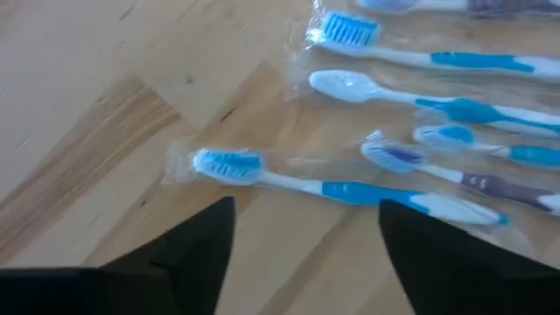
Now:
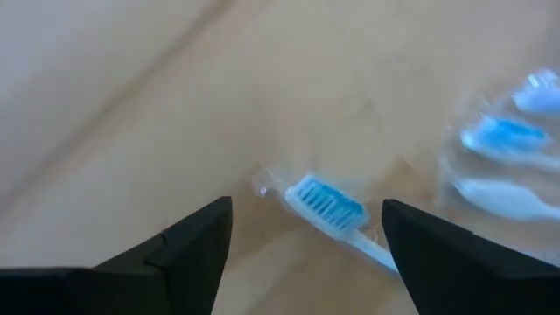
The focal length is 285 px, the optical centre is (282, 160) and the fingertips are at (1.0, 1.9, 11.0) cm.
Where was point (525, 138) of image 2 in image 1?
[361, 30]
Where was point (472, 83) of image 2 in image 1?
out of view
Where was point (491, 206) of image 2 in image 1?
[338, 94]
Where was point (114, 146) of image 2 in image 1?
out of view
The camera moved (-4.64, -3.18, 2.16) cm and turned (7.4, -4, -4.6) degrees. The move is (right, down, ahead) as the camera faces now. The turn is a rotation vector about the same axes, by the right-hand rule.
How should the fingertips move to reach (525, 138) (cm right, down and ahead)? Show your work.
Same point in image 1: (361, 30)
Lens distortion: small
With the camera's turn undone = (361, 30) rotated by (-7.4, 4, 4.6) degrees = (387, 77)
Disparity in x = 387 - 525 = -138 px
Pixels from centre = 387 - 282 = 105 px
Depth = (focal length × move right - pixels from centre × move ahead) / disparity = (285 × (-4.64) - 105 × 2.16) / (-138) = (-1322.4 - 226.8) / (-138) = -1549.2 / (-138) = 11.2 cm
Right of the camera ≈ 9.7 cm
Down from the camera ≈ -0.9 cm
Offset = (right, down, depth) - fingertips = (9.7, -0.9, 11.2) - (1.0, 1.9, 11.0) = (8.7, -2.8, 0.2) cm
Is that point where the fingertips would close? no
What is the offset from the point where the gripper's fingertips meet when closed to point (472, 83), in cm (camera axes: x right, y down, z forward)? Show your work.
Same point in image 1: out of view, so can't triangulate
Estimated depth ≈ 13.0 cm
Right of the camera ≈ 8.8 cm
Down from the camera ≈ -3.6 cm
Offset = (right, down, depth) - fingertips = (8.8, -3.6, 13.0) - (1.0, 1.9, 11.0) = (7.8, -5.5, 2.0) cm
Is that point where the fingertips would close? no
